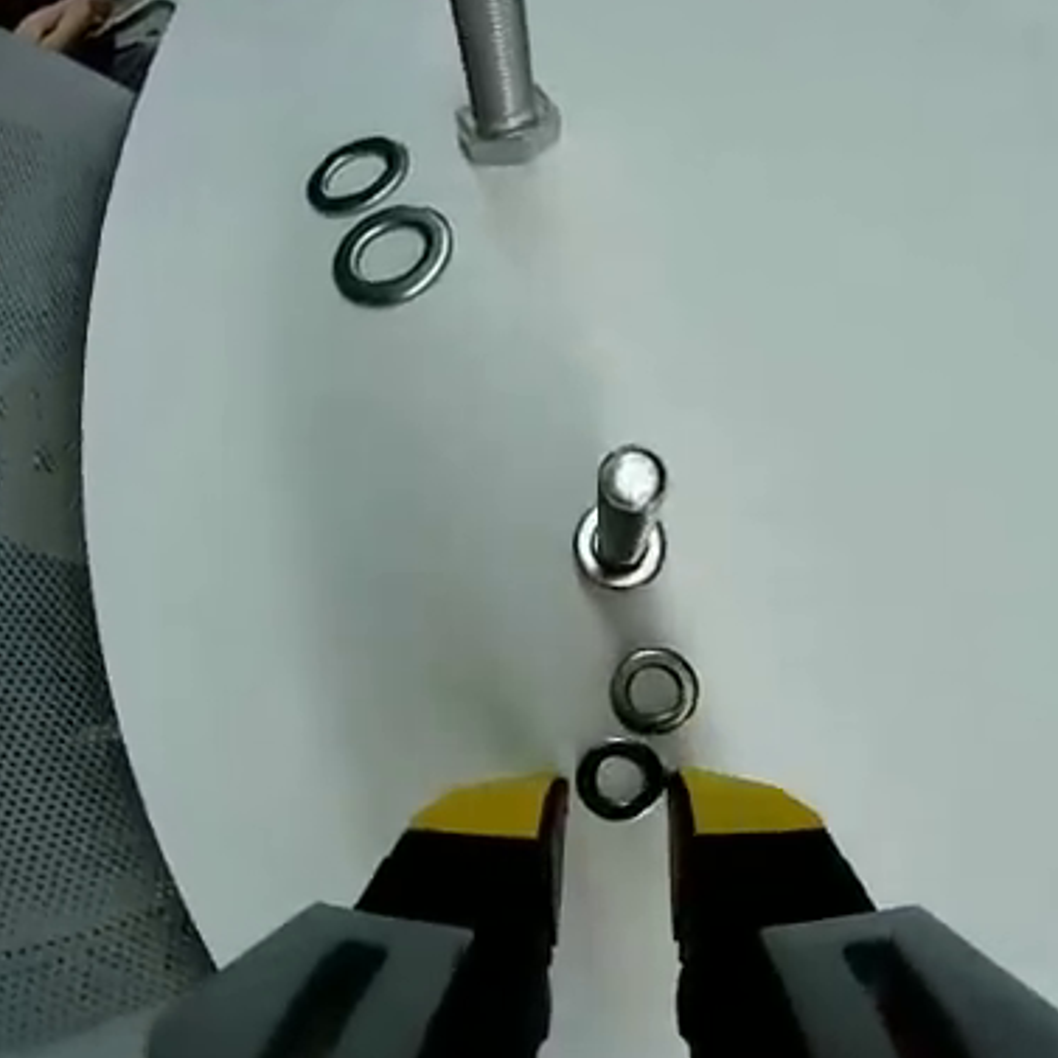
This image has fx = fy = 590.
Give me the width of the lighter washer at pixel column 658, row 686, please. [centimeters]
Approx. 2.0 cm
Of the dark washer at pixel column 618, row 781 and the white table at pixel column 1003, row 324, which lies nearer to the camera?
The dark washer
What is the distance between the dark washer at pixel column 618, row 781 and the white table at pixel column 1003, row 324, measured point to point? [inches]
Approx. 7.1 in
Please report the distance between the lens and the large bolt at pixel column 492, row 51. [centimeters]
Approx. 12.4 cm
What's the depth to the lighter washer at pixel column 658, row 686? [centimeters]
Approx. 13.1 cm
